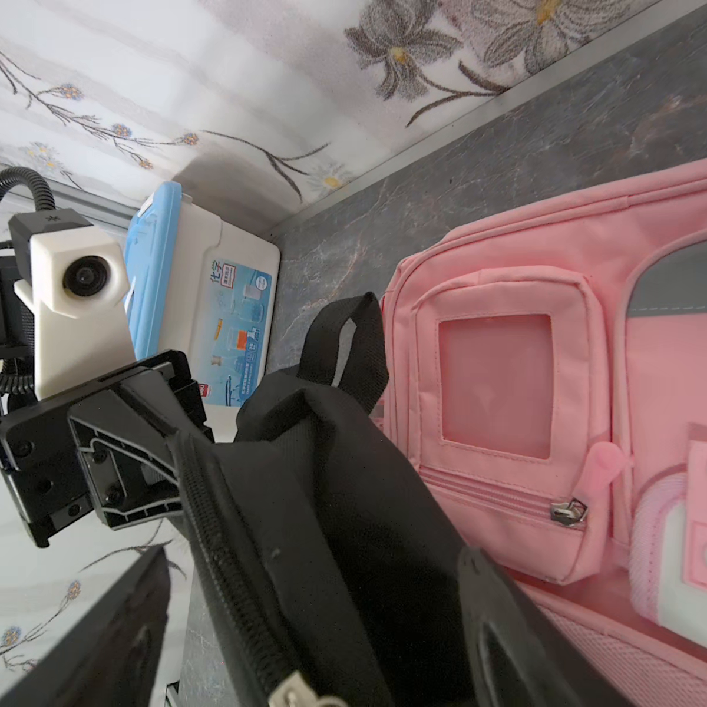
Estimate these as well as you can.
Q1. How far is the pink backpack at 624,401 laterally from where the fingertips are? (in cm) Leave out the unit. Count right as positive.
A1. +14.7

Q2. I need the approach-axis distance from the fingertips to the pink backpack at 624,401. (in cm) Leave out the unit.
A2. 9.3

